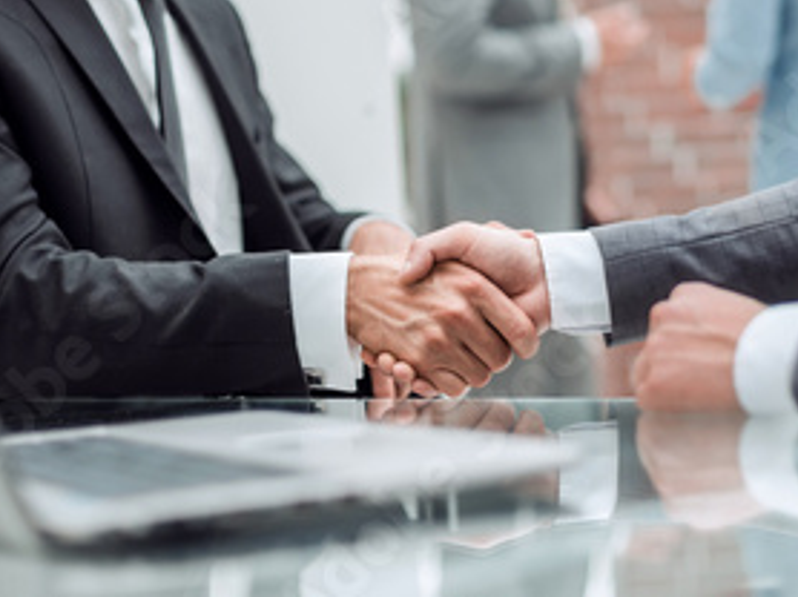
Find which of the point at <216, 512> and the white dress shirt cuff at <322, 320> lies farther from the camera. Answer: Between the point at <216, 512> and the white dress shirt cuff at <322, 320>, the greater distance from the camera belongs to the white dress shirt cuff at <322, 320>.
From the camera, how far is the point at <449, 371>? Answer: The camera is separated from the point at <449, 371> by 1.63 meters.
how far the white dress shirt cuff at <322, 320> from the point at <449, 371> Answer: In the real scene, the white dress shirt cuff at <322, 320> and the point at <449, 371> are separated by 0.14 meters, point to point.
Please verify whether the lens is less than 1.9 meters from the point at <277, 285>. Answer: yes
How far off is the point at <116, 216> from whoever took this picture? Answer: The point at <116, 216> has a depth from the camera of 1.57 meters.
